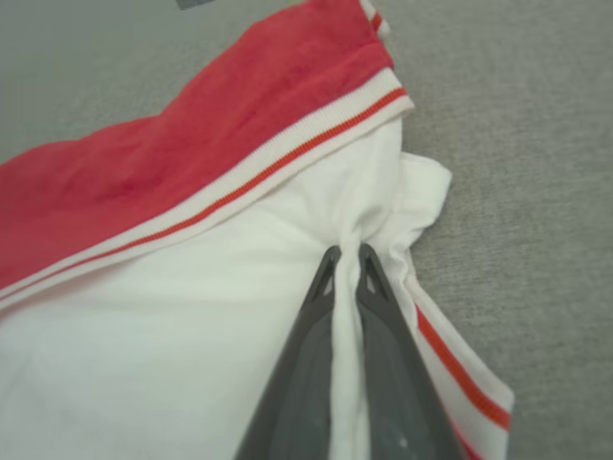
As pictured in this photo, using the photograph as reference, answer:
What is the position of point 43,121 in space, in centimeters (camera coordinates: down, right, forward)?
(-6.7, -16.2, 20.3)

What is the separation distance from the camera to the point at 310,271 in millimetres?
98

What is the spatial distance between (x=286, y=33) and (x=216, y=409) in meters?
0.125

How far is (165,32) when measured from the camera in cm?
23.2

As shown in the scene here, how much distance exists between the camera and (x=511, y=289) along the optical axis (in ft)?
0.274

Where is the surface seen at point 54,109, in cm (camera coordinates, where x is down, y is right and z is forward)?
(-7.6, -15.9, 20.8)

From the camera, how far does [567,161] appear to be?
0.318ft

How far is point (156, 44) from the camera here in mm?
223

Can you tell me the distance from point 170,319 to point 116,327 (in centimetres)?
2.0

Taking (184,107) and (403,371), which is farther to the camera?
(184,107)

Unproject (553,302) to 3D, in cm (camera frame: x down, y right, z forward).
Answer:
(2.0, 6.8, 7.9)

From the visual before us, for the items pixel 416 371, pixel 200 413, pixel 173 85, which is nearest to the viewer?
pixel 416 371

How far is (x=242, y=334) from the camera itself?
9.7 centimetres

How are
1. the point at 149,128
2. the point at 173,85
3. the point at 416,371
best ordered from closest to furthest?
the point at 416,371 → the point at 149,128 → the point at 173,85

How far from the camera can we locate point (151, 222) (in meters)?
0.119

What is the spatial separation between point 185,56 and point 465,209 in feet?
0.626

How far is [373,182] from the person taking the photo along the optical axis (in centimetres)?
9.6

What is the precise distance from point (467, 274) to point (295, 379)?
2.31 inches

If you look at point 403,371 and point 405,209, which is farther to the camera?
point 405,209

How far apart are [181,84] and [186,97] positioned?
64 mm

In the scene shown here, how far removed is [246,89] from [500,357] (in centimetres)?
11.9

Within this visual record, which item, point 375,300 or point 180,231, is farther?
point 180,231

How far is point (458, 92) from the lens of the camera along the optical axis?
124mm
